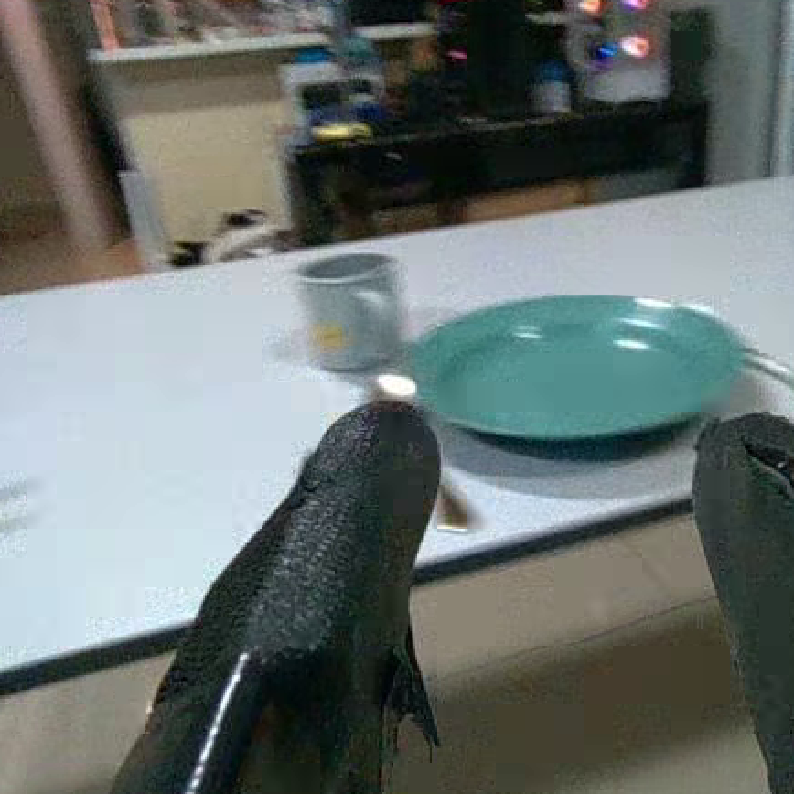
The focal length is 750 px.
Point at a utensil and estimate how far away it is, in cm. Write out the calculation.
Location: (346, 289)
Edges: (307, 315), (400, 307)
Span in pixels = √((400 − 307)² + (315 − 307)²) = 93 px
True span ≈ 7.2 cm
Distance from the camera = focal length × true span / span in pixels = 750 × 7.2 / 93 = 58.1 cm
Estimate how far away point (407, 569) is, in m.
0.078
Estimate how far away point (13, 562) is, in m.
0.405
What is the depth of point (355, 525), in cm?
6.9
